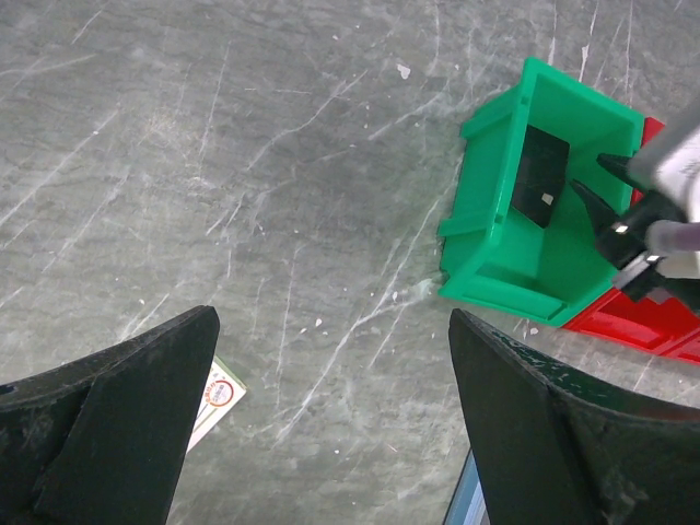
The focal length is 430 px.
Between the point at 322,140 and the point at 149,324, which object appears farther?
the point at 322,140

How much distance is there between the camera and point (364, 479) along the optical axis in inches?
13.39

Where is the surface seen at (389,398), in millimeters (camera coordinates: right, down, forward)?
(33, 109, 349)

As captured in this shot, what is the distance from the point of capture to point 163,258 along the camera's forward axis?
0.299m

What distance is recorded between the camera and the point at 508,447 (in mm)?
101

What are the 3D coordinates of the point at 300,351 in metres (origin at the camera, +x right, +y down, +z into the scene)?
(-0.037, 0.066, 0.327)

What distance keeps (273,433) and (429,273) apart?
0.582 feet

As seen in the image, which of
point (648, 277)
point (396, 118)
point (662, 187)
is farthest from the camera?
point (396, 118)

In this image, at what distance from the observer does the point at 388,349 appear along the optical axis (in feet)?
1.148

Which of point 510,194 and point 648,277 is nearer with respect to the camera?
point 648,277

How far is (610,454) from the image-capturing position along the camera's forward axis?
0.209ft

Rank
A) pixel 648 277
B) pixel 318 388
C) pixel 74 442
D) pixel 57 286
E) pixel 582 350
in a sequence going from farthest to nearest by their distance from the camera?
pixel 582 350, pixel 318 388, pixel 57 286, pixel 648 277, pixel 74 442

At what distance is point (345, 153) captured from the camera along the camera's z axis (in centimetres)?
34.4

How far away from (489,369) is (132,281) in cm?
25.8

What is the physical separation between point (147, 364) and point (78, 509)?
32 mm

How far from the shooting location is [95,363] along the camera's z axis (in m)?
0.095

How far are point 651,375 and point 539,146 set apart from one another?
10.67 inches

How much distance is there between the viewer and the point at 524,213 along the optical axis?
0.381 m

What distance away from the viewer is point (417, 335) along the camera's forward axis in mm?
358

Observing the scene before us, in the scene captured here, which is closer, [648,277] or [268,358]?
[648,277]

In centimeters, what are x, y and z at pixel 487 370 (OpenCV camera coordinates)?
(3.8, 2.9, 11.7)

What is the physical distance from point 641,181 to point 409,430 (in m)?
0.261

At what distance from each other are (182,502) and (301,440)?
9.2 cm
